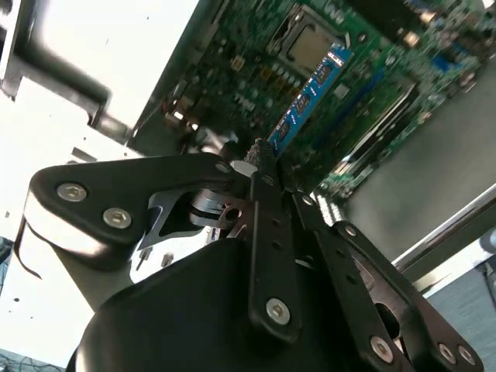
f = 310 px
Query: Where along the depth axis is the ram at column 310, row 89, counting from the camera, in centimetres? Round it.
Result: 15 centimetres.
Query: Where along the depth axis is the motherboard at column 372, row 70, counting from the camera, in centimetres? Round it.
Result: 32 centimetres.
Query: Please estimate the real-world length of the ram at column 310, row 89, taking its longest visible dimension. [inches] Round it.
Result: 2 inches.
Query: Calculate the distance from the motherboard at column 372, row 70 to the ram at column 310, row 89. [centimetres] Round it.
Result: 21 centimetres.
